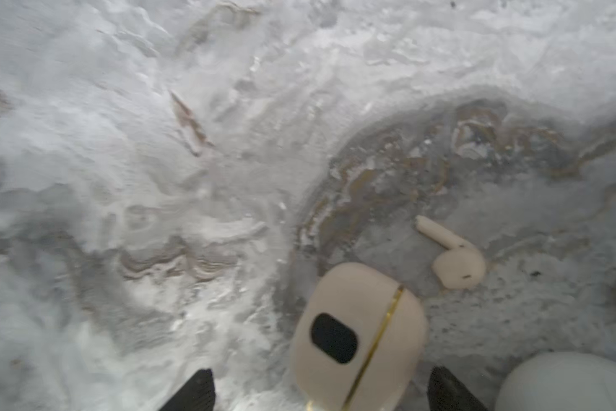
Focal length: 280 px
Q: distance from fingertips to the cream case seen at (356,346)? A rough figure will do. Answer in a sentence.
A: The gap from the gripper tips to the cream case seen at (356,346) is around 2 cm.
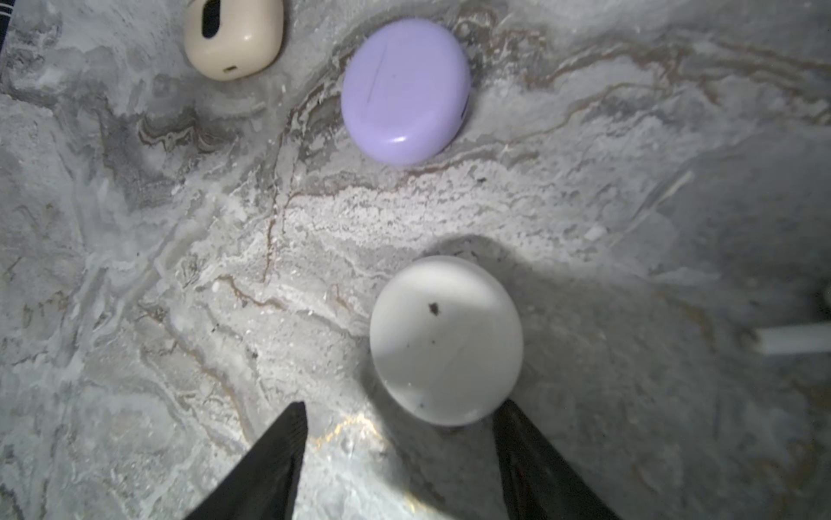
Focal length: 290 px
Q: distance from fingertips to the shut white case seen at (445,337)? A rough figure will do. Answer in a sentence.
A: The gap from the gripper tips to the shut white case seen at (445,337) is around 3 cm.
